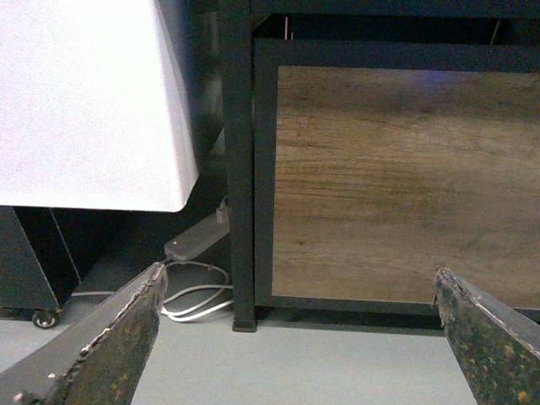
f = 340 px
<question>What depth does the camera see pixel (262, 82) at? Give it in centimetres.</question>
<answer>Its depth is about 40.5 cm.</answer>
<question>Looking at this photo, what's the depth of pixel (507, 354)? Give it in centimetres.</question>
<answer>7.3 cm from the camera.</answer>
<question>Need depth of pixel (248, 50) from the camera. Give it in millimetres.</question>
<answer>Approximately 380 mm.</answer>
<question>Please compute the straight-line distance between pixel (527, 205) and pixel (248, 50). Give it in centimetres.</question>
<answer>Somewhere around 43.5 cm.</answer>
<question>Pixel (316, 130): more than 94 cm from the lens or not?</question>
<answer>nope</answer>
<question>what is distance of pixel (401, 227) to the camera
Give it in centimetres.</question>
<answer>50.6 cm from the camera.</answer>
